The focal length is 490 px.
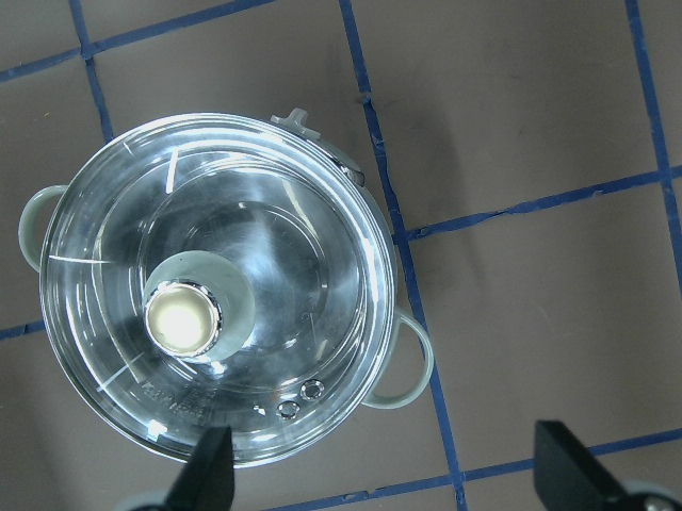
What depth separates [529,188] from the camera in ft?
1.437

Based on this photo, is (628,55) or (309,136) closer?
(309,136)

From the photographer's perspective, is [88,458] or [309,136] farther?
[88,458]

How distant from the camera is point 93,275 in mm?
357

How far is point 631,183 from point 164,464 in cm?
51.3

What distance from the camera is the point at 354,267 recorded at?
399 mm

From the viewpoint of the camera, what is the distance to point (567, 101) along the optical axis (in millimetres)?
428

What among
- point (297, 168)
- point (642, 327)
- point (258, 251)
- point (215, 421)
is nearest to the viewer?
point (297, 168)

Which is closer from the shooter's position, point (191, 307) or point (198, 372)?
point (191, 307)

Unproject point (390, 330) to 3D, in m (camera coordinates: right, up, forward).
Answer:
(0.028, -0.051, 0.320)

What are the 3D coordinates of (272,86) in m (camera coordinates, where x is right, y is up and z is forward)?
(-0.068, 0.150, 0.445)

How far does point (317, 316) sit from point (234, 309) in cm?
14.1

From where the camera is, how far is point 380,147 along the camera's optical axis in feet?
1.454

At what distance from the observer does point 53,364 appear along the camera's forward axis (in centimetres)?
48.6

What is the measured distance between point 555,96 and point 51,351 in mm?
531

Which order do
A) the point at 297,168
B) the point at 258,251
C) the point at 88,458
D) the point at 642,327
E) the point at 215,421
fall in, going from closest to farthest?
the point at 297,168 → the point at 215,421 → the point at 258,251 → the point at 642,327 → the point at 88,458

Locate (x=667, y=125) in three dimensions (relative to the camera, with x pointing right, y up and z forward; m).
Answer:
(0.277, 0.110, 0.424)

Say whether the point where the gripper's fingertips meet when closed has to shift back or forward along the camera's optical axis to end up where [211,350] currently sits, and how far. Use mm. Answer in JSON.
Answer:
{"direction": "forward", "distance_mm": 121}

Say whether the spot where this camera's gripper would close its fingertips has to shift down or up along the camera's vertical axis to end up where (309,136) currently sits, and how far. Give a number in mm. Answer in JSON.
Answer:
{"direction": "up", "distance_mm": 142}

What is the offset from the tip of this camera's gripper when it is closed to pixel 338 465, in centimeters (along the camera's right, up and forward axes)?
(-1.9, -14.7, 31.7)

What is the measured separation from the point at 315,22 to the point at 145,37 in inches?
6.17

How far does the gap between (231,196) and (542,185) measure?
27.0cm

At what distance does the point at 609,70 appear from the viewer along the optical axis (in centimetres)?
42.3

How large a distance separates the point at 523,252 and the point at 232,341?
27.9 cm

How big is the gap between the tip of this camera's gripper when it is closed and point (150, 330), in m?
0.167

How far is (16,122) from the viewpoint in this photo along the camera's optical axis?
464mm

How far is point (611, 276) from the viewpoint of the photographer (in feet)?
1.446
